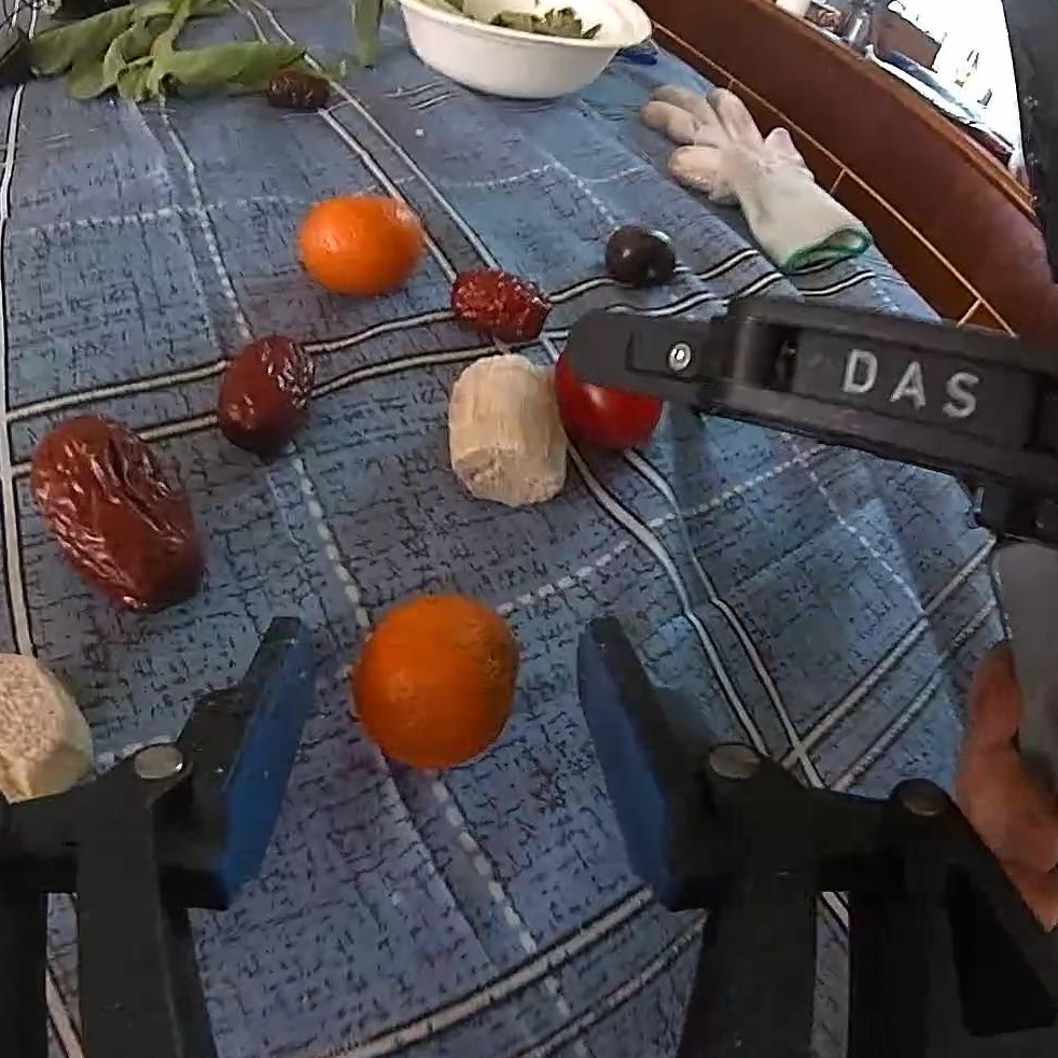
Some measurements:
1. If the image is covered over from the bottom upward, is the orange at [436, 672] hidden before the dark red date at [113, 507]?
Yes.
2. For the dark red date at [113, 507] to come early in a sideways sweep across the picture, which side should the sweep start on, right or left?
Left.
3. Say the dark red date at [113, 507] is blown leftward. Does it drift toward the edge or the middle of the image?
The edge.
